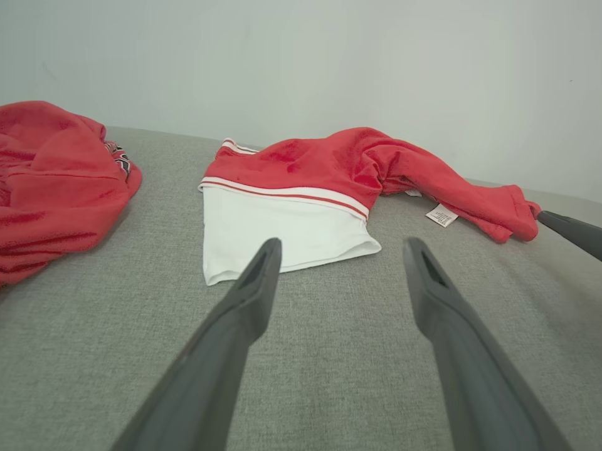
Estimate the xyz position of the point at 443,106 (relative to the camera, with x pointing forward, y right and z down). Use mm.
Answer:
(574, 279, -236)

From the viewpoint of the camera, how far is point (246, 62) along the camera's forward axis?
52.5cm

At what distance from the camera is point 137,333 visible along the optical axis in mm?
178

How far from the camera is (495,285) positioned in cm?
24.4

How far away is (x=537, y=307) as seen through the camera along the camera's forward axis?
23.2cm

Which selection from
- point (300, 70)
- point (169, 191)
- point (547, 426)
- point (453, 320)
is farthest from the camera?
point (300, 70)

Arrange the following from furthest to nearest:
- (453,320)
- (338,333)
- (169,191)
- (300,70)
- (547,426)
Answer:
(300,70), (169,191), (338,333), (453,320), (547,426)

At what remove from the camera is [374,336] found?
193 mm

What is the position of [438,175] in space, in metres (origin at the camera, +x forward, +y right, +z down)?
(0.320, 0.149, -0.054)

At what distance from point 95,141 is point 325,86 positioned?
0.40 meters

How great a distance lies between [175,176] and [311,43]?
0.35 meters

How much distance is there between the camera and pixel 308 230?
0.843 feet

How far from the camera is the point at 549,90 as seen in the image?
21.98 inches

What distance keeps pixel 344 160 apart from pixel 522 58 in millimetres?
494

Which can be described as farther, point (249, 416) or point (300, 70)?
point (300, 70)

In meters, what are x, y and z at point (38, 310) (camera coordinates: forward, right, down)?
(0.182, -0.143, 0.047)

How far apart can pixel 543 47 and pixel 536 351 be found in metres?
0.61

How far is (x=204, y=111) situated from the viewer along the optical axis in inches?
22.39

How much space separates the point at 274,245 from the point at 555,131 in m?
0.79

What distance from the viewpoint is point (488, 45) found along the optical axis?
513 mm

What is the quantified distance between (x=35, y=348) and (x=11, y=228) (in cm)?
6.8

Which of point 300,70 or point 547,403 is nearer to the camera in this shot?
point 547,403

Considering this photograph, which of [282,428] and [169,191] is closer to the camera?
[282,428]
